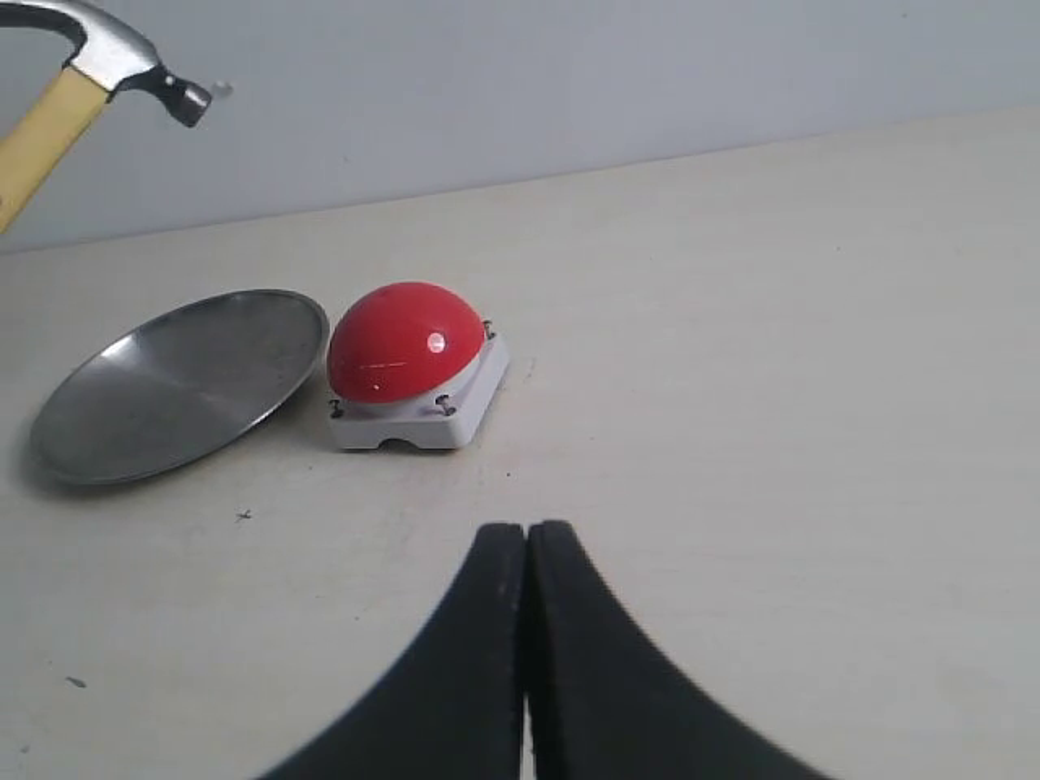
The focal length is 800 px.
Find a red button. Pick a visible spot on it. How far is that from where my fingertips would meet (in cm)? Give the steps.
Where the fingertips would meet: at (528, 583), depth ~ 12.0 cm
Red button: at (410, 333), depth ~ 43.6 cm
Ahead = object depth - fingertip depth = 43.6 - 12.0 = 31.6 cm
Right of the fingertips ~ -6.0 cm
Down from the fingertips ~ -4.7 cm
Total distance = sqrt(ahead**2 + right**2 + down**2) = sqrt(31.6**2 + (-6.0)**2 + (-4.7)**2) = 32.5 cm
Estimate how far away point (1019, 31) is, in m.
0.572
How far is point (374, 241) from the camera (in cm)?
70.2
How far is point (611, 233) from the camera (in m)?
0.608
